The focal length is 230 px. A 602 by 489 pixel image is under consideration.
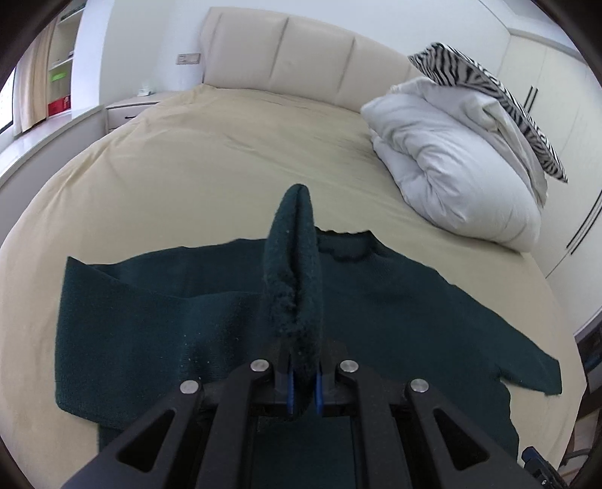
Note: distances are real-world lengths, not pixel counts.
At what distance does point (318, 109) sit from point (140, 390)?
1335mm

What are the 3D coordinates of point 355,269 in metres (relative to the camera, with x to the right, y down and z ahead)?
(0.067, 0.031, 0.283)

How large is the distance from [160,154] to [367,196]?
1.453 ft

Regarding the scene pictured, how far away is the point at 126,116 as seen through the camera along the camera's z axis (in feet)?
3.338

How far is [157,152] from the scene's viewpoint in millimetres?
395

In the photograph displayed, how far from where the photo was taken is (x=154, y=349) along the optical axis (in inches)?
5.76

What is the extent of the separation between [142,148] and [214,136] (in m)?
0.184

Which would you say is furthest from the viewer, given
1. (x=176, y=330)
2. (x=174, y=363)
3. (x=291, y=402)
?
(x=176, y=330)

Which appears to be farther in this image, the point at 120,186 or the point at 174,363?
the point at 120,186

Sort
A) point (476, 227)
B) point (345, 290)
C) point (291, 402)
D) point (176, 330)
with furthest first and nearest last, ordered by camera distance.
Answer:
point (476, 227) → point (345, 290) → point (176, 330) → point (291, 402)

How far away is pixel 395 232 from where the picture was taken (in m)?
0.396

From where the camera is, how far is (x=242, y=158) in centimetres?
44.8

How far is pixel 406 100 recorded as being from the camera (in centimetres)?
51.8

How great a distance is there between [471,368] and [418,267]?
0.167 meters

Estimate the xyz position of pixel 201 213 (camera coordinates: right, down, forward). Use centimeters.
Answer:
(-13.4, -4.4, 29.4)

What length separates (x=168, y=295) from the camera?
0.608 ft

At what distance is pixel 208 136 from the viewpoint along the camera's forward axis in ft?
1.645

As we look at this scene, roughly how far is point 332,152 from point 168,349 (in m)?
0.626

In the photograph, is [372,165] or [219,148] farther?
[372,165]

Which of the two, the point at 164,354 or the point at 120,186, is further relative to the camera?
the point at 120,186

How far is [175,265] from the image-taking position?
213 millimetres

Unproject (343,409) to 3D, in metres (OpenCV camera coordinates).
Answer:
(0.014, 0.054, 0.062)

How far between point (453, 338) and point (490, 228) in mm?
363
